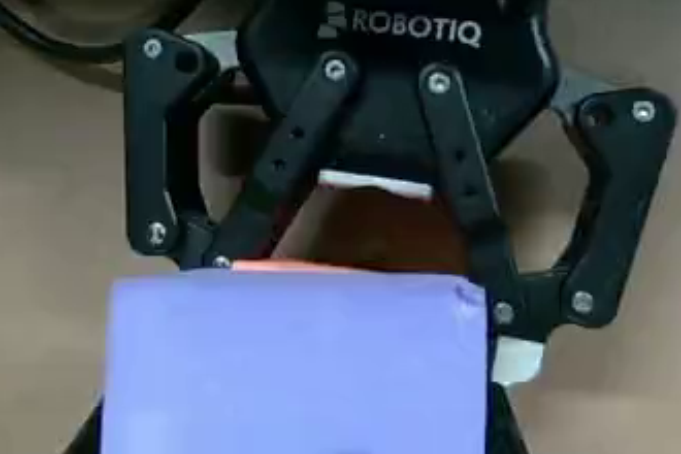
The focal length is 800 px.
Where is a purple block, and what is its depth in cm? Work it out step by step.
Location: (296, 424)
Endpoints: (102, 445), (483, 445)
Span in the image = 483 - 102 = 381 px
Real span: about 5.7 cm
Distance from the camera = focal length * real span / span in the image = 800 * 5.7 / 381 = 12.0 cm
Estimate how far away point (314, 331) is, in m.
0.123
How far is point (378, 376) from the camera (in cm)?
12.1
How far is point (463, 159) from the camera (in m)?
0.169
